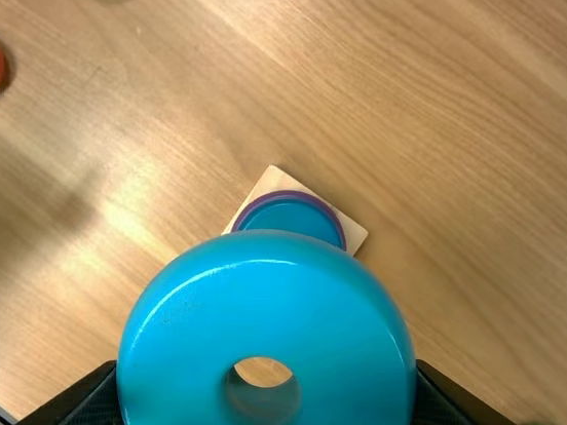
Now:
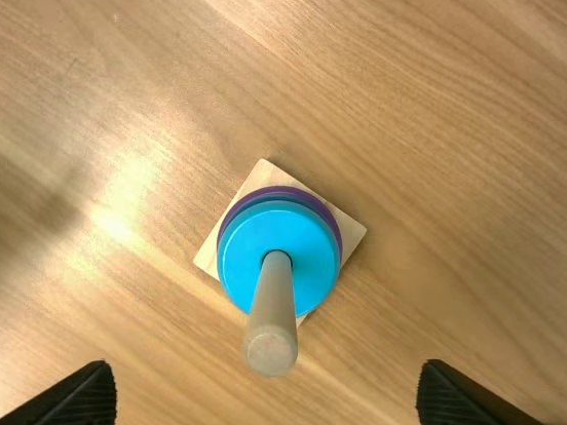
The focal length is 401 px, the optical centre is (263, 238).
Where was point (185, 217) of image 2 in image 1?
[197, 218]
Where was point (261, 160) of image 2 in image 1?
[270, 166]
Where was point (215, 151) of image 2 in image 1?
[227, 157]
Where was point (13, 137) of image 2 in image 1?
[36, 138]
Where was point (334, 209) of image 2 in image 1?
[338, 213]
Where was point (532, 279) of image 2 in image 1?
[520, 284]
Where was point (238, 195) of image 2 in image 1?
[249, 199]
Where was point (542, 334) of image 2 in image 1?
[529, 336]
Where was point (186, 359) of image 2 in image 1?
hidden
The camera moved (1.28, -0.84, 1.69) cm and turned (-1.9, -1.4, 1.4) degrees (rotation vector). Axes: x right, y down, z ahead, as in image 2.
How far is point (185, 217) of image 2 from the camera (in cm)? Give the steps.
Match in image 1: (197, 218)
Lens distortion: small
With the camera's turn undone = (197, 218) rotated by (1.9, 1.4, -1.4) degrees = (206, 206)
Shift in x = 206 - 185 = 21 px
Pixels from centre = 206 - 263 = -57 px
Depth = (focal length × move right - pixels from centre × move ahead) / shift = (401 × 1.28 - (-57) × 1.69) / 21 = (513.28 - (-96.33)) / 21 = 609.61 / 21 = 29.0 cm
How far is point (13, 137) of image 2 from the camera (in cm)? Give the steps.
Match in image 1: (36, 138)
Lens distortion: small
With the camera's turn undone = (36, 138) rotated by (1.9, 1.4, -1.4) degrees = (44, 131)
Shift in x = 44 - 13 = 31 px
Pixels from centre = 44 - 263 = -219 px
Depth = (focal length × move right - pixels from centre × move ahead) / shift = (401 × 1.28 - (-219) × 1.69) / 31 = (513.28 - (-370.11)) / 31 = 883.39 / 31 = 28.5 cm
